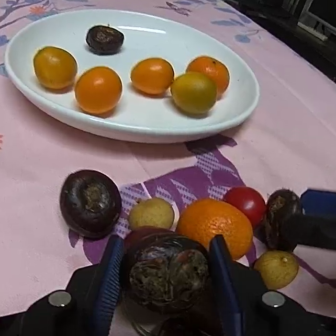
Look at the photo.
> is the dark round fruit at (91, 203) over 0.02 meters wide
Yes
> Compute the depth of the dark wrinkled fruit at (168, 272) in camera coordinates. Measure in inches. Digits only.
4
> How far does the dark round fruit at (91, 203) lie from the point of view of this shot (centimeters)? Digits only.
16
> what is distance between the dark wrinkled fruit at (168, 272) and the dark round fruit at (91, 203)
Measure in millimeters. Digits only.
73
